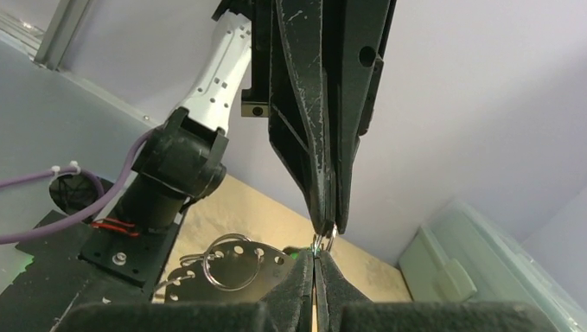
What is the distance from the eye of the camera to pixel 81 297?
347 millimetres

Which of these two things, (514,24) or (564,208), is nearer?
(514,24)

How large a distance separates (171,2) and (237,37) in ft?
0.76

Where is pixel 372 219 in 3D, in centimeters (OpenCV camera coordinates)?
(17.9, 12.1, 83.8)

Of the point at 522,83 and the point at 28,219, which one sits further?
the point at 522,83

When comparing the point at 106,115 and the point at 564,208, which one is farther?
the point at 564,208

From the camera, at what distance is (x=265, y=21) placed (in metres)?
0.18

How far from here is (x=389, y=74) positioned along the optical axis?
2.352 feet

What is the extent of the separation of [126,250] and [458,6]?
2.189 ft

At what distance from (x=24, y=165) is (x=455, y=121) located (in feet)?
2.35

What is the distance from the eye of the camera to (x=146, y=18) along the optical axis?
2.155 feet

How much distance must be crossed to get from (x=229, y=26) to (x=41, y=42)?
0.35 metres

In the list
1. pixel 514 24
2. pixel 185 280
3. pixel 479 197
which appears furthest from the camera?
pixel 479 197

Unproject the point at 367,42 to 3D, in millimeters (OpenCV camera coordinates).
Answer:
(34, -55, 169)

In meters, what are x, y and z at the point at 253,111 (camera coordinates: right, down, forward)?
(-0.023, -0.032, 0.224)

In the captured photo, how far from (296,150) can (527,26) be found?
714mm

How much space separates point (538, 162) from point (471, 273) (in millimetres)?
331

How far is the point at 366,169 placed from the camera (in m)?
0.79

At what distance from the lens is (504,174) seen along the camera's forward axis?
31.87 inches

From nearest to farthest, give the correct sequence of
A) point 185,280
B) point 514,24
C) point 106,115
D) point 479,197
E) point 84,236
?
1. point 185,280
2. point 84,236
3. point 106,115
4. point 514,24
5. point 479,197

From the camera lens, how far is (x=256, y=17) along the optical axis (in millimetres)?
187

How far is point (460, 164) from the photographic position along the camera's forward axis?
0.80 meters

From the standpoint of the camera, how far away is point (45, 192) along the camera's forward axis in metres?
0.42
